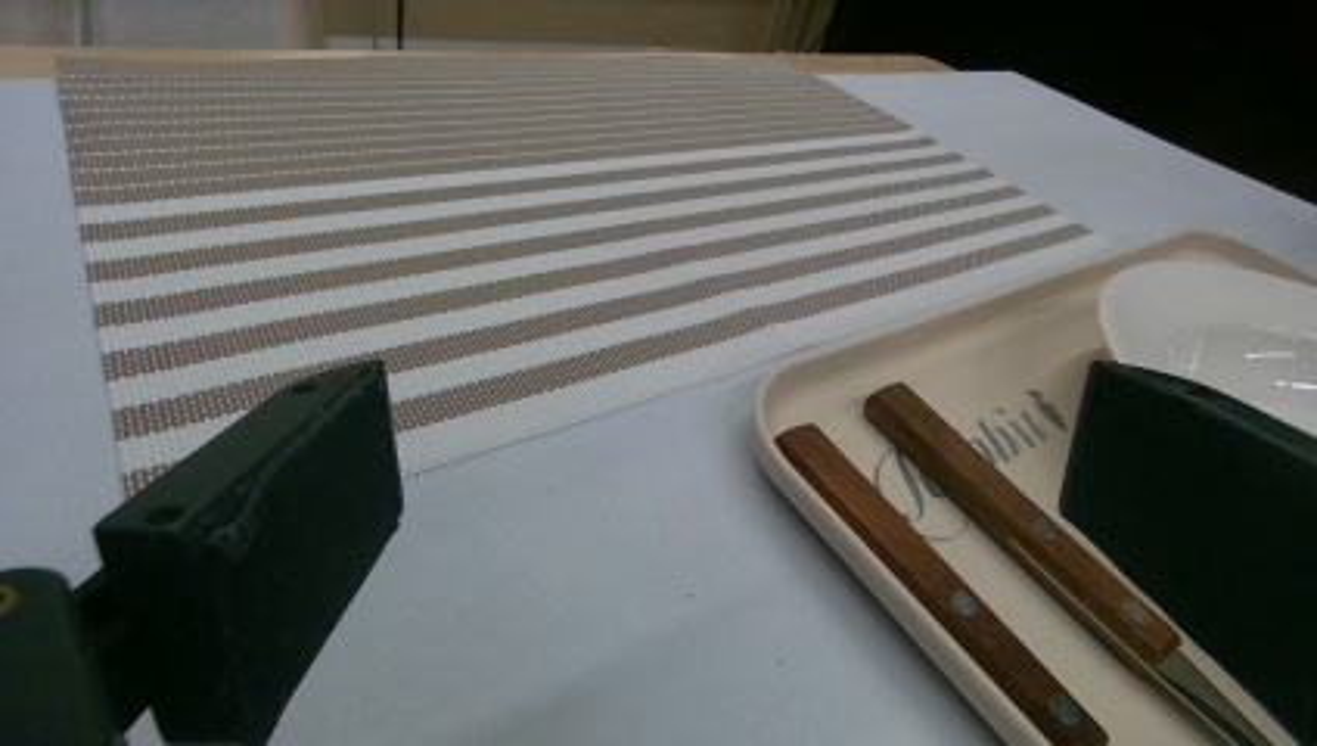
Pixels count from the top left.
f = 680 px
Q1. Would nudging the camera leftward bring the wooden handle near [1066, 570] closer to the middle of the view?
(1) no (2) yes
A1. 1

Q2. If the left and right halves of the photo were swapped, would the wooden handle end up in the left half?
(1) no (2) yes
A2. 2

